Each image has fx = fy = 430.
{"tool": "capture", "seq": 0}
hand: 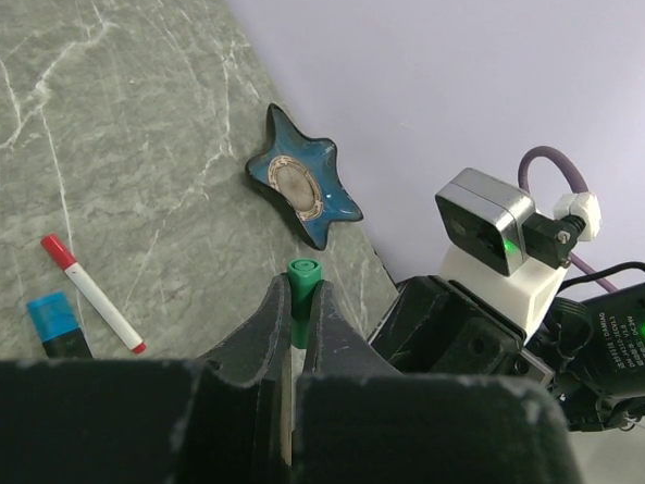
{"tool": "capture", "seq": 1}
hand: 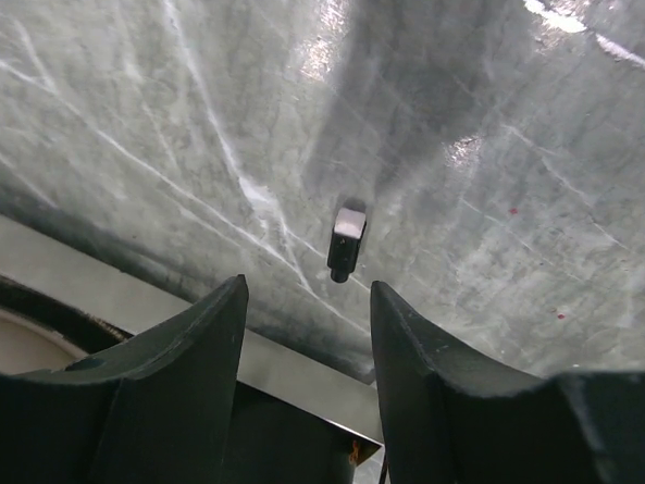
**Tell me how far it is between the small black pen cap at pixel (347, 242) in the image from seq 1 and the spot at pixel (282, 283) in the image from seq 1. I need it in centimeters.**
6.6 cm.

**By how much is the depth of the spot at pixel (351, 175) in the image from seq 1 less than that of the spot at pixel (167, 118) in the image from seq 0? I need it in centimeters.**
33.3 cm.

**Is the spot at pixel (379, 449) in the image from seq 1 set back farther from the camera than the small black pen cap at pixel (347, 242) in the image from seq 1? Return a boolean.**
True

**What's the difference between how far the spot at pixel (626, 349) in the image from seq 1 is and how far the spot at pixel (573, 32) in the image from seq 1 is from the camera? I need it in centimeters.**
8.3 cm.

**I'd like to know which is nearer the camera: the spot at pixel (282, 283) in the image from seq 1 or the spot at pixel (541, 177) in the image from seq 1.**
The spot at pixel (541, 177) in the image from seq 1.

